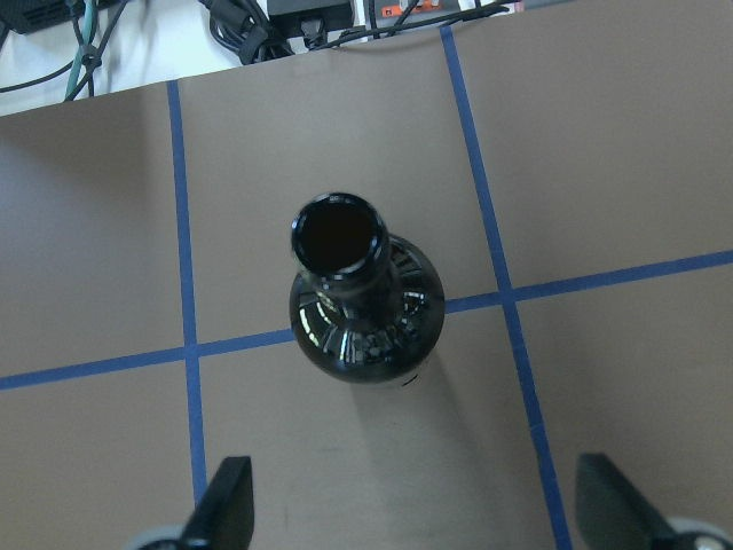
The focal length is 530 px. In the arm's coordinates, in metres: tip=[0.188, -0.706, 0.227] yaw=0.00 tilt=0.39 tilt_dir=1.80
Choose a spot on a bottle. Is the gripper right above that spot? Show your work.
Bottle: pixel (368, 300)
Going straight down, the gripper lands at: (417, 441)
Error right in the picture ≈ -0.012 m
Error up in the picture ≈ 0.053 m
Picture right, in the arm's axes = (cos(yaw), sin(yaw)) = (cos(0.00), sin(0.00)) = (1.000, 0.000)
Picture up, in the arm's axes = (-sin(yaw), cos(yaw)) = (0.000, 1.000)
Move = error right × picture right + error up × picture up = -0.012 × (1.000, 0.000) + 0.053 × (0.000, 1.000) = (-0.012, 0.053) m
Target = tip + move = (0.188, -0.706) + (-0.012, 0.053) = (0.176, -0.653) m
Distance to move = √((-0.012)² + 0.053²) = 0.054 m
Lined up (within 0.02 m)? 0.054 ≥ 0.02, so no
